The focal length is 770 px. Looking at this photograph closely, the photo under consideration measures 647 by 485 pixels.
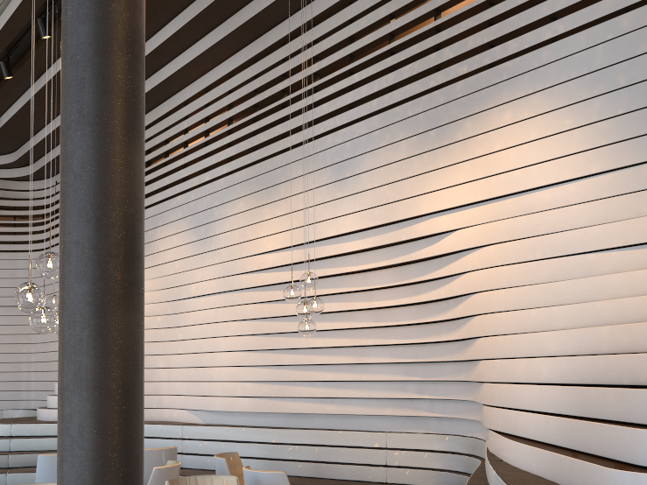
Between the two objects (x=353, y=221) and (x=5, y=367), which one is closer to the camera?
(x=353, y=221)

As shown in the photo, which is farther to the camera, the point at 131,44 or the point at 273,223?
the point at 273,223

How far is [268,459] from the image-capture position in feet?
28.4

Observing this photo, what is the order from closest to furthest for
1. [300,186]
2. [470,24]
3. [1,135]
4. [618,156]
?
[618,156]
[470,24]
[300,186]
[1,135]

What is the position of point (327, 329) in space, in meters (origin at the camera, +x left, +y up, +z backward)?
(-0.04, -0.92, -8.09)

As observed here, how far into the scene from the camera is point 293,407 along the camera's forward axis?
27.9ft

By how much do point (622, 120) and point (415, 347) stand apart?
3028 millimetres

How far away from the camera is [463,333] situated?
6.49 metres

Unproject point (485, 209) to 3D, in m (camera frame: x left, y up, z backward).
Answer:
(-1.29, 0.26, -6.20)

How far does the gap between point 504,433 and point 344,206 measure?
2.92m

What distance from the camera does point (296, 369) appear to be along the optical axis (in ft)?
27.8

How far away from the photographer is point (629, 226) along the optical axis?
202 inches

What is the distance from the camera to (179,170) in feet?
35.2

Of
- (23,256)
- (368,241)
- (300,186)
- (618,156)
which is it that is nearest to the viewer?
(618,156)

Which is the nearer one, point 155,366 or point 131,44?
point 131,44

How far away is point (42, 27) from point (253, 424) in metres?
5.53

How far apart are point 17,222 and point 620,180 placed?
41.4 ft

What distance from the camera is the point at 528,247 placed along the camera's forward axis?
5.79m

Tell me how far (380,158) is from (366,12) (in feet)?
5.21

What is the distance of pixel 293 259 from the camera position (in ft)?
27.1

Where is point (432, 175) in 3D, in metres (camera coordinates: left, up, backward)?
(-0.93, 0.56, -6.67)

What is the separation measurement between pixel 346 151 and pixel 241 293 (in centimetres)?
236

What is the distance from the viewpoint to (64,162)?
348cm
